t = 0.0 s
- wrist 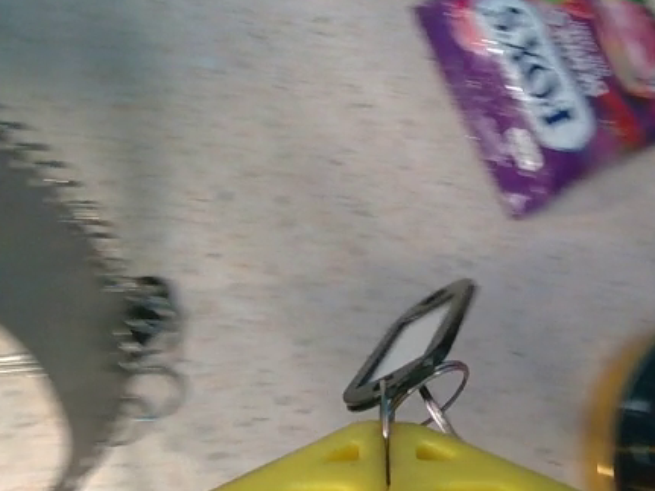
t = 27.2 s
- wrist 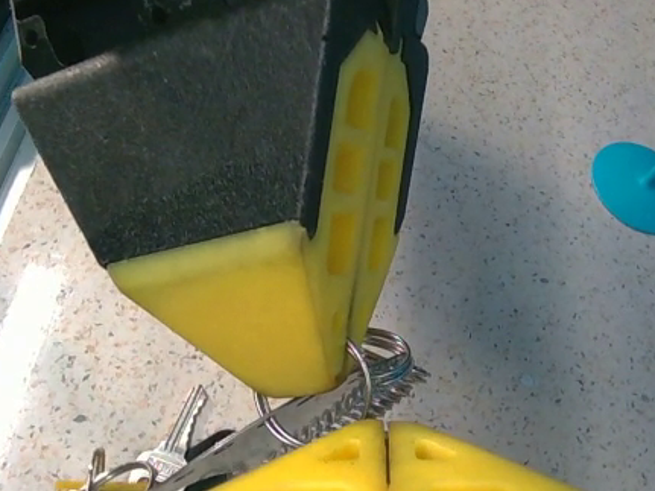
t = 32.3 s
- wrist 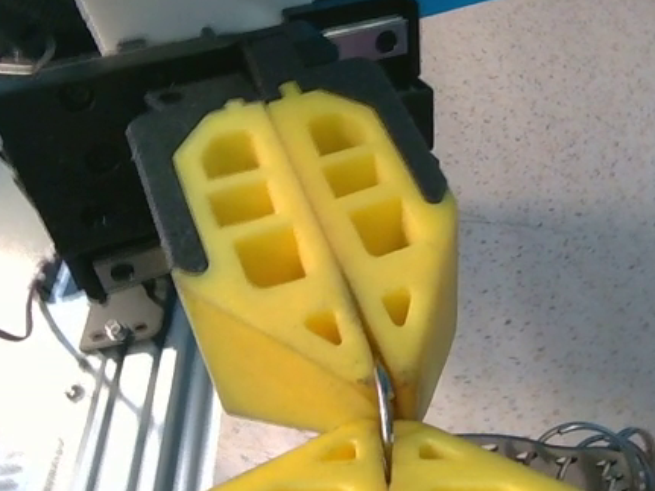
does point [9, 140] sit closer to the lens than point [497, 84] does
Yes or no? Yes
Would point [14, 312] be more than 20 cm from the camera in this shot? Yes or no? Yes
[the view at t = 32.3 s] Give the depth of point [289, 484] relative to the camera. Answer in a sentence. The depth at point [289, 484] is 7.3 cm.
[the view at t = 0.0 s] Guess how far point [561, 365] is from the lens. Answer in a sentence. The distance between the lens and point [561, 365] is 29.6 cm.
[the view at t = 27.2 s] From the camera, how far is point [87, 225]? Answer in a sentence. The distance from the camera to point [87, 225] is 9.6 cm.
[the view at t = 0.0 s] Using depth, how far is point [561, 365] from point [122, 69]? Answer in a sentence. Measured in 3D, the distance from point [561, 365] to point [122, 69] is 26.2 cm.
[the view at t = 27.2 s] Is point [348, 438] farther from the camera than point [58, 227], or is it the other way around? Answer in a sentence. Of the pair point [348, 438] and point [58, 227], the one farther out is point [58, 227].
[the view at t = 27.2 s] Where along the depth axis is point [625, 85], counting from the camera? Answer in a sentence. The camera is separated from point [625, 85] by 43.9 cm.
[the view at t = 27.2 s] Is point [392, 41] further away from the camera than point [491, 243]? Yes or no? No
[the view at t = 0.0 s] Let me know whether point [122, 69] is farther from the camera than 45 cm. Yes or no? No
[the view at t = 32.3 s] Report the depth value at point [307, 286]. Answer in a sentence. The image puts point [307, 286] at a depth of 9.6 cm.
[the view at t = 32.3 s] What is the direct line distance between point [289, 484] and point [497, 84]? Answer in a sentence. The direct distance between point [289, 484] and point [497, 84] works out to 49.3 cm.
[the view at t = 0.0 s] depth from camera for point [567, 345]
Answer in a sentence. The range from the camera to point [567, 345] is 30.0 cm.
